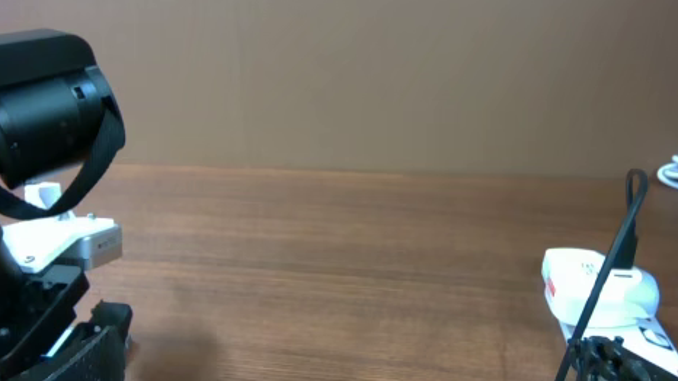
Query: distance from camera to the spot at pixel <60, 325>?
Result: about 0.256 meters
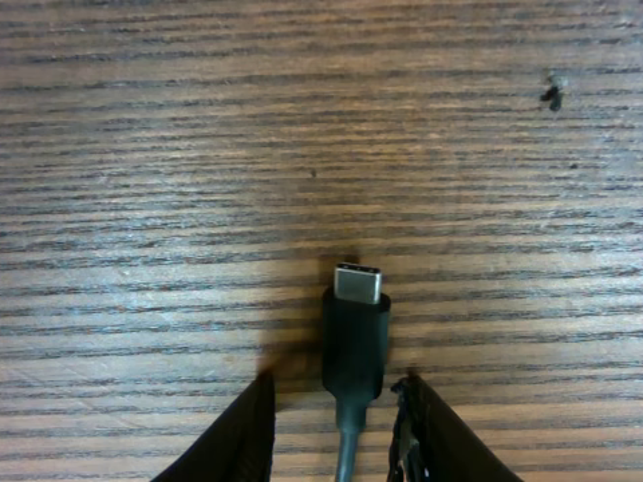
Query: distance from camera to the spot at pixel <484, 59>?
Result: about 0.062 meters
